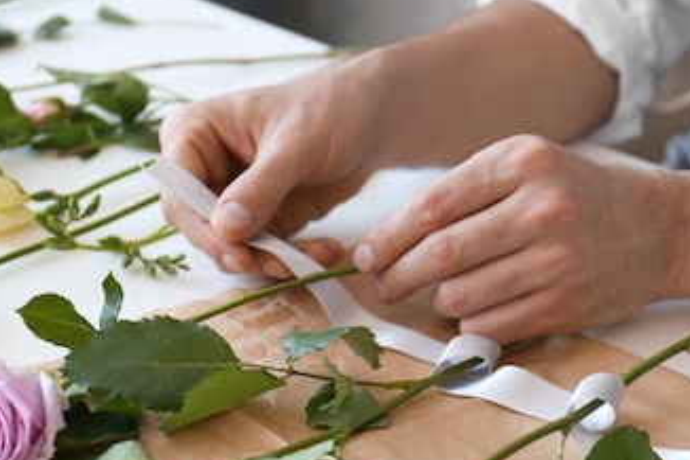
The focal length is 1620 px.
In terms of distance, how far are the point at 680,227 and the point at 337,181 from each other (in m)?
0.25

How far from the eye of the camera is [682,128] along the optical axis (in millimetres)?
1582

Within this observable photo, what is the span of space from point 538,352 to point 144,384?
0.88ft

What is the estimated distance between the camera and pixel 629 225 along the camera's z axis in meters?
1.00

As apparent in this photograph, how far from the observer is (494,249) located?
0.97 m

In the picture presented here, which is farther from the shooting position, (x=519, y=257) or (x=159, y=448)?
(x=519, y=257)

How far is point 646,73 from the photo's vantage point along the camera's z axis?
138cm

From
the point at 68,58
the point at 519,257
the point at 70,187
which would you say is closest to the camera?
the point at 519,257

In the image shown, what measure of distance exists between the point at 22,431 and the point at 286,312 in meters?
0.26

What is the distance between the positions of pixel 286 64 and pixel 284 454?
0.71 meters

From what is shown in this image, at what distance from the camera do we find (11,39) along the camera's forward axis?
56.2 inches

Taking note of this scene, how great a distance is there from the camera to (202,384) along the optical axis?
0.81 m

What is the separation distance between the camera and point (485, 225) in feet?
3.19

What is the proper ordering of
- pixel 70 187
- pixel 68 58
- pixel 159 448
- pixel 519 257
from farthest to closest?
pixel 68 58 > pixel 70 187 > pixel 519 257 > pixel 159 448

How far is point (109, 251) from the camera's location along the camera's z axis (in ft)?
3.54

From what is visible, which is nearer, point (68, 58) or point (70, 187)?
point (70, 187)

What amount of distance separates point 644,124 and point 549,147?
0.60 m

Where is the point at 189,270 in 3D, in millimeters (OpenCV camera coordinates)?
(-102, 26, 1059)

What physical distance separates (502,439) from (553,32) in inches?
22.1

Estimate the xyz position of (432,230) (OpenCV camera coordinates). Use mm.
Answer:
(54, 0, 987)

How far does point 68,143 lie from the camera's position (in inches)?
48.2

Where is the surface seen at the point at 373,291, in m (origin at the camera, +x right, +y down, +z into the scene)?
(0.02, 0.04, 1.02)
